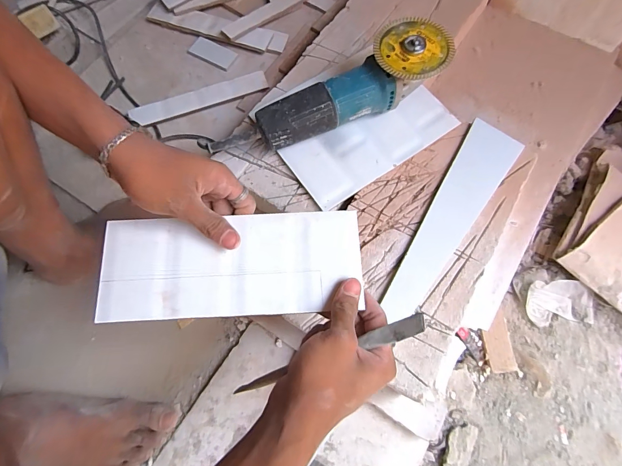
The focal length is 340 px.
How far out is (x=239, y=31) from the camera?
2.090 feet

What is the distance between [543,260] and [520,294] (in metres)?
0.093

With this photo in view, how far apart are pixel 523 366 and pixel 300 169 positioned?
519mm

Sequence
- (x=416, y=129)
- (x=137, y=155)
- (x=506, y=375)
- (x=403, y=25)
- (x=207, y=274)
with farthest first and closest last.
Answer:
(x=506, y=375)
(x=416, y=129)
(x=403, y=25)
(x=207, y=274)
(x=137, y=155)

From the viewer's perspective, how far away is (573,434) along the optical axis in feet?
1.890

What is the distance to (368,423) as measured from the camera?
0.455m

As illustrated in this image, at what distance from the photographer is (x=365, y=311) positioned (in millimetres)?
316

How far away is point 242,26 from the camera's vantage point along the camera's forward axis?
2.099ft

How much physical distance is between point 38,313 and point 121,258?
0.959ft

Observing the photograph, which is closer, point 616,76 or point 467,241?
point 467,241

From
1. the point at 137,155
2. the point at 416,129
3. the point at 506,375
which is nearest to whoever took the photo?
the point at 137,155

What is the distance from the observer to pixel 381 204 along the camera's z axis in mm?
468

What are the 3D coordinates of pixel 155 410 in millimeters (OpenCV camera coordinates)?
(-207, 237, 448)

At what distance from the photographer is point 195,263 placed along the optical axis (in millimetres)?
324

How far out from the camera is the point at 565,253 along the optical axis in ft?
2.033

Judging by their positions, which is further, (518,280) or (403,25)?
(518,280)

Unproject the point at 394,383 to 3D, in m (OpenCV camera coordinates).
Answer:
(0.099, 0.178, 0.398)

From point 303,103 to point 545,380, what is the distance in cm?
60.7

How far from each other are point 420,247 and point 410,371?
0.154 metres

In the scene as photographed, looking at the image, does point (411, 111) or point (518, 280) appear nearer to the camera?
point (411, 111)

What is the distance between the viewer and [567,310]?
63.3 cm

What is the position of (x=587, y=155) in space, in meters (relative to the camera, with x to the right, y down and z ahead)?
(0.567, -0.159, 0.689)

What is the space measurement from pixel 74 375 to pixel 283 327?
0.298m
